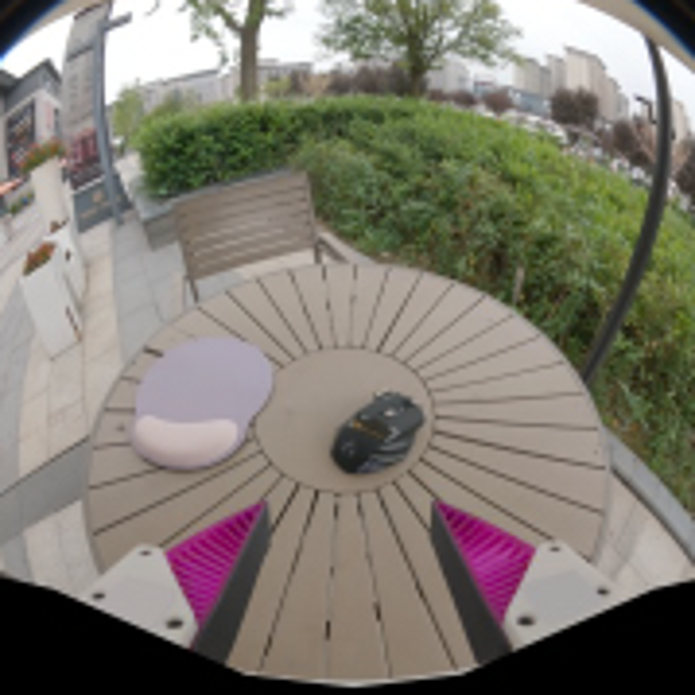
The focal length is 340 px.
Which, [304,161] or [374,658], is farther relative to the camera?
[304,161]

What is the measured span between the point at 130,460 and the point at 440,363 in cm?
49.4

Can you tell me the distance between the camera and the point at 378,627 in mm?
253

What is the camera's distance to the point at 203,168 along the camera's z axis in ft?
9.27

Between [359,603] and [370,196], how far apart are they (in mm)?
2509

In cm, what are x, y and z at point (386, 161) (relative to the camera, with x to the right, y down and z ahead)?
(29.3, -147.2, 237.0)

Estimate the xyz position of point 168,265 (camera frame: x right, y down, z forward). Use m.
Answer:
(-1.425, -0.682, 2.405)

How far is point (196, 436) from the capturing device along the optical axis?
40.0cm

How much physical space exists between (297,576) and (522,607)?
309 mm

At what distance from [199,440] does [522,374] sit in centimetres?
49.7

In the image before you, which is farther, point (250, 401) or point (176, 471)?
point (250, 401)

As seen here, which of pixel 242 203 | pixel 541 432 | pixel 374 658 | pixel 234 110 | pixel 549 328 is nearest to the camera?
pixel 374 658

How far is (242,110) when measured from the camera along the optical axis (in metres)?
2.64

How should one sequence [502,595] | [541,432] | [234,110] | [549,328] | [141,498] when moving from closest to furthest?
[502,595], [141,498], [541,432], [549,328], [234,110]

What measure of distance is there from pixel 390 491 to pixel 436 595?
0.14m

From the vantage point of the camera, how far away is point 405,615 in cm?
26.1

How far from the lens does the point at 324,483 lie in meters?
0.38

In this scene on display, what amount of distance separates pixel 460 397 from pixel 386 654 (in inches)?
14.13

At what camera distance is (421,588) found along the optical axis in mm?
284

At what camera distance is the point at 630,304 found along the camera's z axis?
66.8cm

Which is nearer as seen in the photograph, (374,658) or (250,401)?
(374,658)

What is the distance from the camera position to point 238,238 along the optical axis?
3.610 ft

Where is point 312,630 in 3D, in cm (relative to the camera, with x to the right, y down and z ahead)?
(-3.7, 28.1, 25.0)
